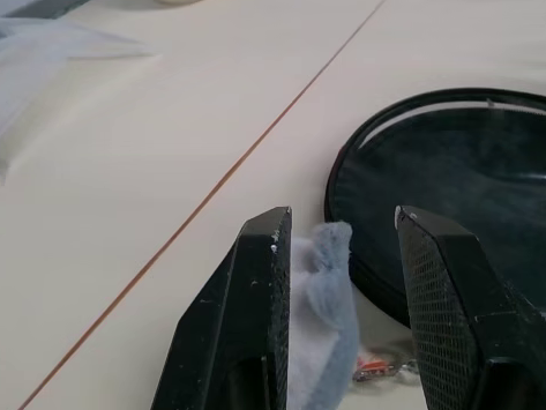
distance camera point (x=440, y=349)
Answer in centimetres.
About 7.1 cm from the camera.

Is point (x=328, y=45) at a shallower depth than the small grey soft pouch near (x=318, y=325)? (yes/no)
no

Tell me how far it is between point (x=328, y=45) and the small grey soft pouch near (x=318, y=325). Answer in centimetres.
Approximately 29.9 cm.

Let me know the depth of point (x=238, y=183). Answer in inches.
It's 11.6 in away.

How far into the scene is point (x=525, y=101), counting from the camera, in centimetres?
Its depth is about 27.8 cm.

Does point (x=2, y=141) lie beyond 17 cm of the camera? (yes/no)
yes

